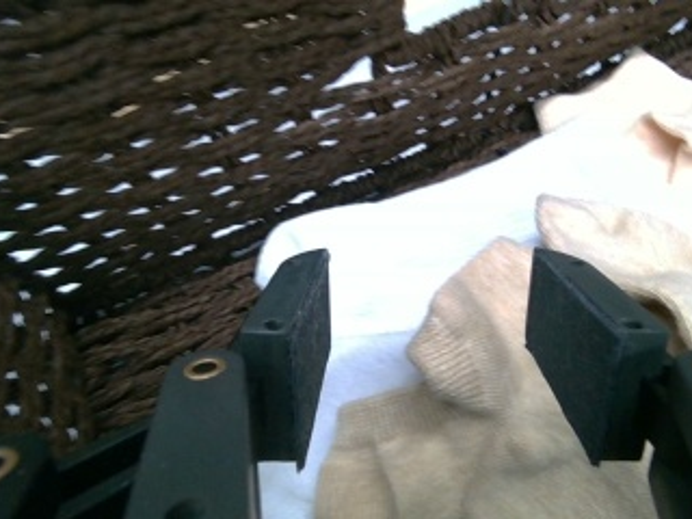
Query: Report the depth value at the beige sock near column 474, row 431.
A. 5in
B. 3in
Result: A. 5in
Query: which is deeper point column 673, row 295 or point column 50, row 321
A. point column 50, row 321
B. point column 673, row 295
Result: A. point column 50, row 321
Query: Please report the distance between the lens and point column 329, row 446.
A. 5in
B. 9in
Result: A. 5in
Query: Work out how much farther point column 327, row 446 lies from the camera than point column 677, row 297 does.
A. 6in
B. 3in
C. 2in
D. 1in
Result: C. 2in
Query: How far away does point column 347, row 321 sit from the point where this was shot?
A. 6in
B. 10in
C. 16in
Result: A. 6in
